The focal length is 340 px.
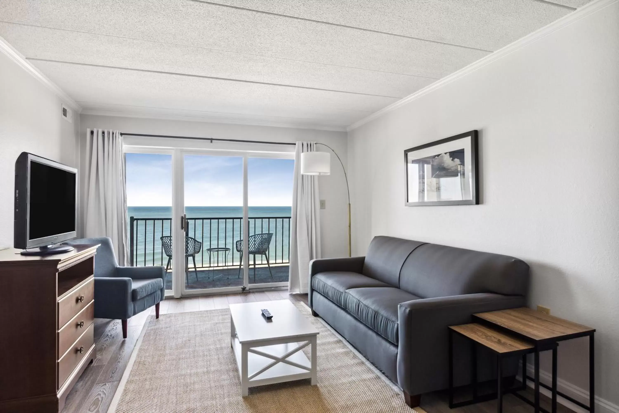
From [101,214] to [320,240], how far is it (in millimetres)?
2881

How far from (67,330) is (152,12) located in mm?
2031

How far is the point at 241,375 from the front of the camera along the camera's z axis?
221 cm

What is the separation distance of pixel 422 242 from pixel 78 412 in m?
3.03

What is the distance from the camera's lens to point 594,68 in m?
2.00

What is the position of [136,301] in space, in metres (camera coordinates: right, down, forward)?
(-1.63, 0.90, 3.19)

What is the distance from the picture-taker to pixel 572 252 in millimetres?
2102

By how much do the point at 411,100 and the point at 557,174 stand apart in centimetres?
183

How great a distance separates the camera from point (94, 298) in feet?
9.67

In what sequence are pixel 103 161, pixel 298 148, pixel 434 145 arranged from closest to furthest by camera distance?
pixel 434 145, pixel 103 161, pixel 298 148

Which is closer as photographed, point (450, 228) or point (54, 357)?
point (54, 357)

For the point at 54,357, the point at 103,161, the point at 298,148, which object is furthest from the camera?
the point at 298,148

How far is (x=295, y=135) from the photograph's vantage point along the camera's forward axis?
16.4 ft

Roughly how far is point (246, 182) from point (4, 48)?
2.85m

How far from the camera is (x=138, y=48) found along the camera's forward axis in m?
2.54

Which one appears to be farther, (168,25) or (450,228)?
(450,228)

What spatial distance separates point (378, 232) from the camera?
14.5ft

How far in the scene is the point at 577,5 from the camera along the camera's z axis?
2002 millimetres

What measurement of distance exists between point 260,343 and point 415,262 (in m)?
1.63

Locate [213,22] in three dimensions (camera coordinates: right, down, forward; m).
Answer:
(-0.62, -1.18, 2.18)

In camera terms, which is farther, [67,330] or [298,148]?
[298,148]

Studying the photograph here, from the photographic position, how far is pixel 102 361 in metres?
2.69

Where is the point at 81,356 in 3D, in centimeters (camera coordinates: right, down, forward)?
(-160, 105, 238)
